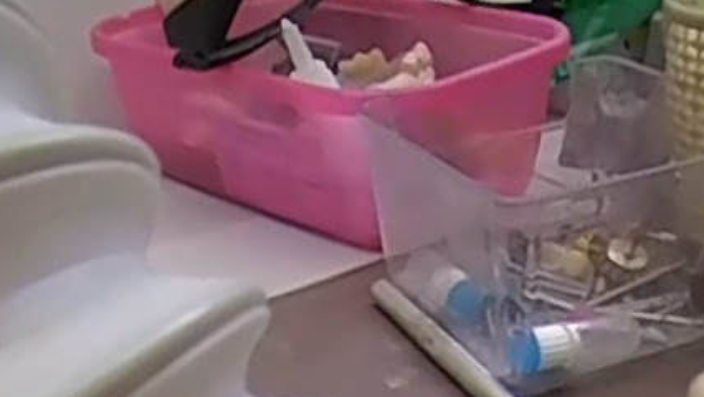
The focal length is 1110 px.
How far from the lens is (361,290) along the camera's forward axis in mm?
361

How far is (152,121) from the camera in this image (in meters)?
0.463

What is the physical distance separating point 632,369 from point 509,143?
131 mm

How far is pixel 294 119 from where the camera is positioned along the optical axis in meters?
0.390

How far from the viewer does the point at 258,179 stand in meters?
0.421

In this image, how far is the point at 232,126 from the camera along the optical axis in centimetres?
41.8

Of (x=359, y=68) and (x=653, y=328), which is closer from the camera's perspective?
(x=653, y=328)

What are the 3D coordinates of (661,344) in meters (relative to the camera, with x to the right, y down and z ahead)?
(0.087, 0.041, 0.312)

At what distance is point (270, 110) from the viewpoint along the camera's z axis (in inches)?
15.62

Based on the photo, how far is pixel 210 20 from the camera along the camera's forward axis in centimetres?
39.6

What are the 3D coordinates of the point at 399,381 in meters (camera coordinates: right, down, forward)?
(0.013, 0.052, 0.312)

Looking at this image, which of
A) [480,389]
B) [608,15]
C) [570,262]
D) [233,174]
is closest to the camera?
[480,389]

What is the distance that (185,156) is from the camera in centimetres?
45.4

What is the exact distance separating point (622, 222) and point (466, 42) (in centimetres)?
14.0

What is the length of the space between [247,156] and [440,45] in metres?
0.109

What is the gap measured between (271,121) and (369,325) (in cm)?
9.3

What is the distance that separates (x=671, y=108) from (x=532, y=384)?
11.2 cm

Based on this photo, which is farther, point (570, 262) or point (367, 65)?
point (367, 65)

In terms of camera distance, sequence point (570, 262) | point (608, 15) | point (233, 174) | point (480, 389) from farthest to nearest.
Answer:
point (608, 15) > point (233, 174) > point (570, 262) > point (480, 389)

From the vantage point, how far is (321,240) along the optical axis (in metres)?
0.412

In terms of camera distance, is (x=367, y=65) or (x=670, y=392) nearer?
(x=670, y=392)

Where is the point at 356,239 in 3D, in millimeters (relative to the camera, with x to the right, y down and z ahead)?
(1, 14, 393)

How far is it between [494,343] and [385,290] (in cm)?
5.0
